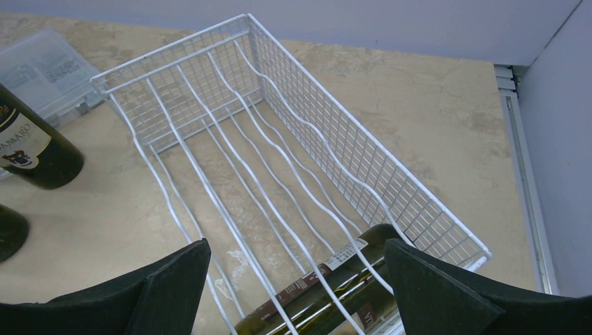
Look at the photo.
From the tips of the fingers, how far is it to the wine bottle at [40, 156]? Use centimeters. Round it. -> The gap between the jaw tips and the wine bottle at [40, 156] is about 41 cm.
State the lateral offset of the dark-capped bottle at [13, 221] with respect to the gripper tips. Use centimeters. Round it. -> Centering the tool tip on the dark-capped bottle at [13, 221] calls for a sideways translation of 36 cm left.
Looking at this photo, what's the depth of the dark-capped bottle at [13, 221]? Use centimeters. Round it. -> The range from the camera to the dark-capped bottle at [13, 221] is 38 cm.
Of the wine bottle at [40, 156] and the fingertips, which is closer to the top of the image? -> The wine bottle at [40, 156] is nearer the top of the image than the fingertips.
